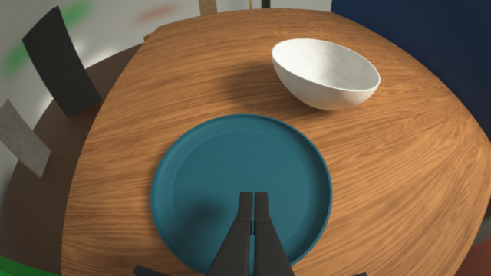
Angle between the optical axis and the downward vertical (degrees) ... 39
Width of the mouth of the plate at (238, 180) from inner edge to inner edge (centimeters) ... 17.4
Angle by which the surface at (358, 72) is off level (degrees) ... 64
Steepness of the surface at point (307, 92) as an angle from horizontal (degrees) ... 70
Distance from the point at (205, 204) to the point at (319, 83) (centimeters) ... 16.4
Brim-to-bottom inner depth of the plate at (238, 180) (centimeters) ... 1.1
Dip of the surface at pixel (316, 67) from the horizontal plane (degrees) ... 48
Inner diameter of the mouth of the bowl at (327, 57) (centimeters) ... 15.2
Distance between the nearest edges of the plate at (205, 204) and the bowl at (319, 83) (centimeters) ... 3.7
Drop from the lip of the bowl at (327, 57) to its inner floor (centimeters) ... 6.0
